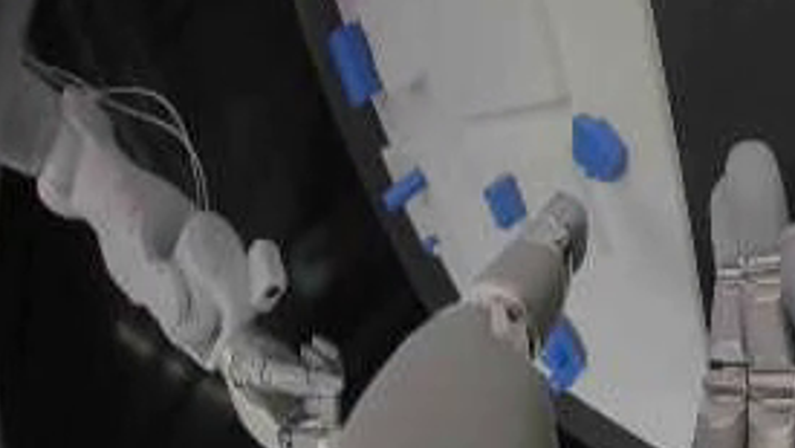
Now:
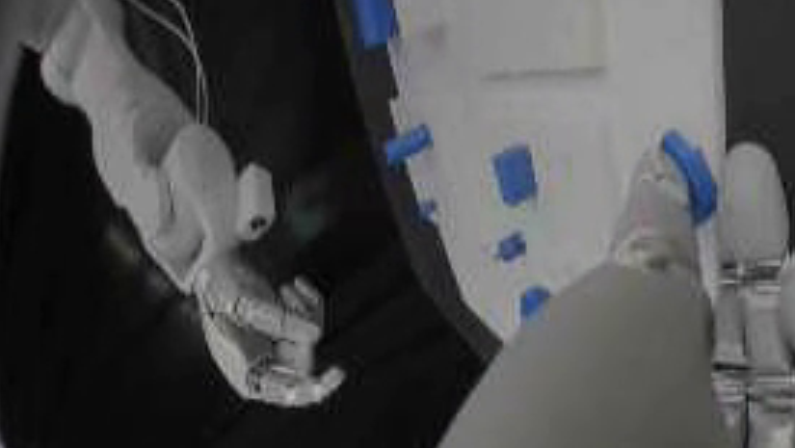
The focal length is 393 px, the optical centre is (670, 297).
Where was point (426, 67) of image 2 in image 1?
[412, 116]
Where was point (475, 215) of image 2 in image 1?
[475, 243]
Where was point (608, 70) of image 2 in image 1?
[572, 98]
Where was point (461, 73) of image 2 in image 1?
[444, 117]
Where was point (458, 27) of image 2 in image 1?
[436, 77]
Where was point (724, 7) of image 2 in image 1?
[660, 24]
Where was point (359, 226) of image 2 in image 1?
[367, 274]
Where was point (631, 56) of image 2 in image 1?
[589, 81]
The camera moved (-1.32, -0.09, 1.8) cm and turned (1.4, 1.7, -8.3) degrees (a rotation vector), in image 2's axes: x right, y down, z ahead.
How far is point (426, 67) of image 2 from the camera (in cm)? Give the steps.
Same point in image 1: (412, 116)
Lens distortion: too large to triangulate
Depth: about 25.6 cm
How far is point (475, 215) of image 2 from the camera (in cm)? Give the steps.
Same point in image 1: (475, 243)
Lens distortion: too large to triangulate
Depth: about 30.0 cm
